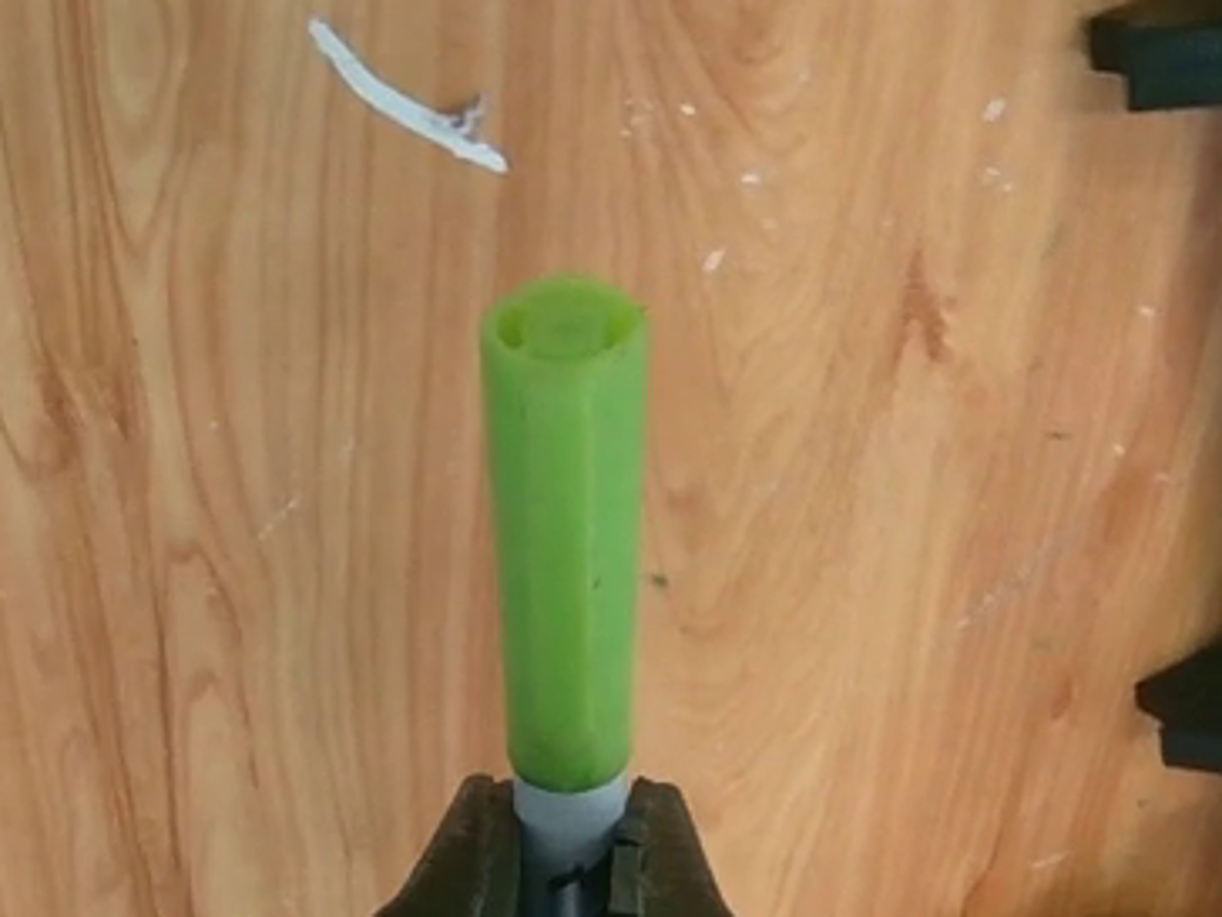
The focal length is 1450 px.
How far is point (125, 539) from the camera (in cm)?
21.6
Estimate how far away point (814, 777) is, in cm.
30.6
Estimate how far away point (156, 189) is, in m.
0.192
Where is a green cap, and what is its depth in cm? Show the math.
Position in the image: (562, 344)
Edge pixels: (497, 537), (635, 530)
Apparent span = sqrt((635 - 497)^2 + (537 - 530)^2) = 138 px
Physical span ≈ 1.0 cm
Distance from the camera = focal length * physical span / apparent span = 1450 * 1.0 / 138 = 10.5 cm
